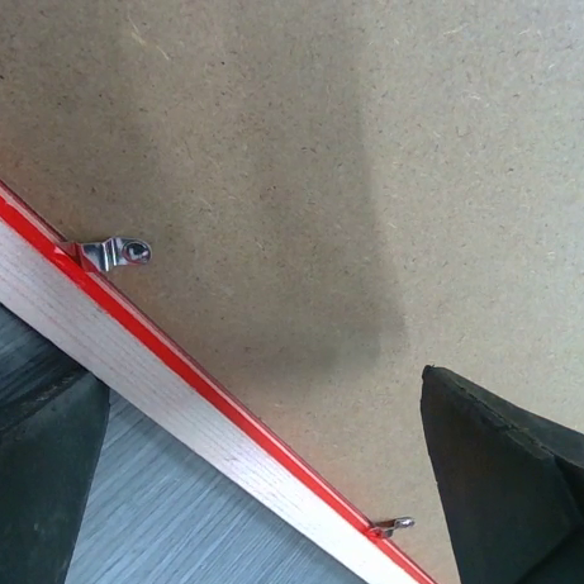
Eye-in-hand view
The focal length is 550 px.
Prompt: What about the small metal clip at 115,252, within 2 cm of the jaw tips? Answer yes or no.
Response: no

